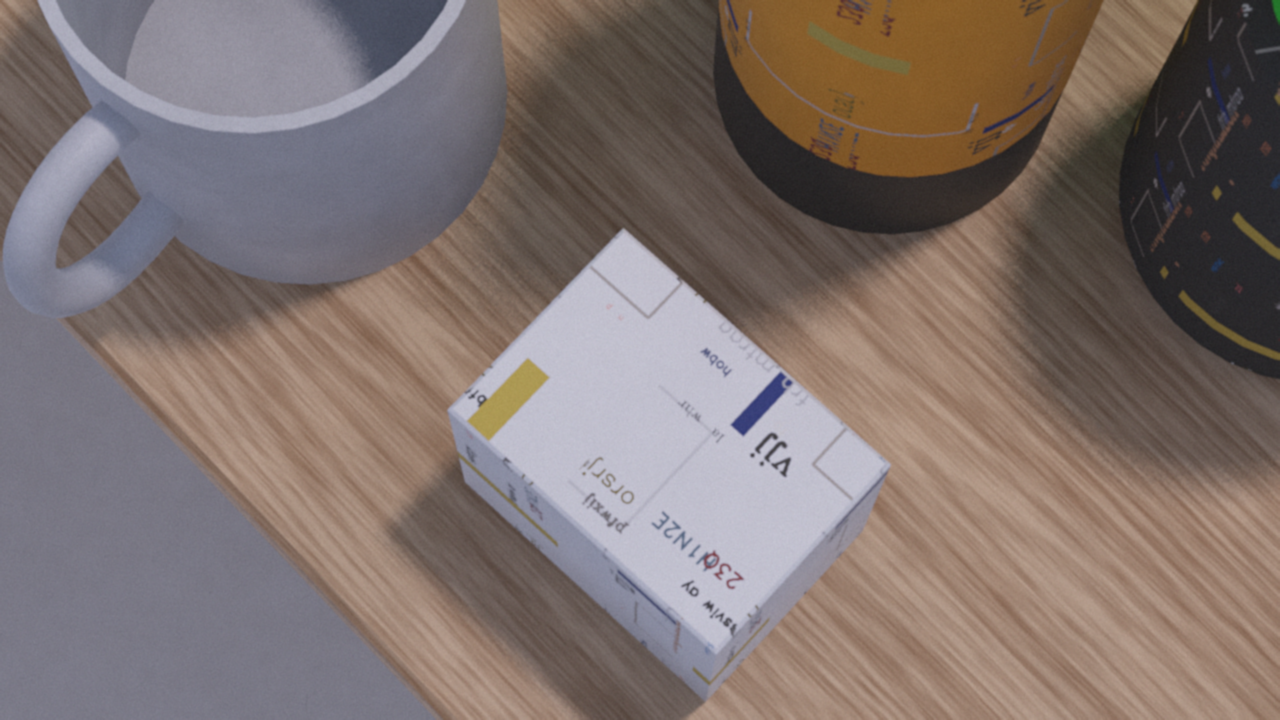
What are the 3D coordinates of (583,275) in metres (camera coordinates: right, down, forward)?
(-0.011, -0.016, 0.544)

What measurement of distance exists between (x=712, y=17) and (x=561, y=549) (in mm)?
132

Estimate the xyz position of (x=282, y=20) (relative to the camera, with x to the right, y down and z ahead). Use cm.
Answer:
(-7.9, -7.5, 62.3)

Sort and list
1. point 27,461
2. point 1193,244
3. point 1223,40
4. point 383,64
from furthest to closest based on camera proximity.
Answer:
point 27,461 > point 383,64 > point 1193,244 > point 1223,40

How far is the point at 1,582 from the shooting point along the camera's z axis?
1525mm

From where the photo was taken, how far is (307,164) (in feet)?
1.76

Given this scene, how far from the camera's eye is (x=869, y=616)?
59.4cm

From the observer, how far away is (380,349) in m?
0.61

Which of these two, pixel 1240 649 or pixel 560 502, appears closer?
pixel 560 502

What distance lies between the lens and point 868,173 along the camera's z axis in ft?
1.90

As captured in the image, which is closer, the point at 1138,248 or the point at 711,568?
the point at 711,568

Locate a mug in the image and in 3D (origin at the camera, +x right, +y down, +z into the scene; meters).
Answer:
[266,172], at (-0.071, -0.036, 0.538)

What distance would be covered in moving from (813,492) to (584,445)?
44 mm

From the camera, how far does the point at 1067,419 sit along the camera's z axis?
60.5cm

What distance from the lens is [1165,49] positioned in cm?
62.7

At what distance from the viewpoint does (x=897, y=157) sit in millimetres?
566

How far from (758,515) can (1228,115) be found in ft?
0.37

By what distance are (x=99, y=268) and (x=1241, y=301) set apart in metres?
0.23
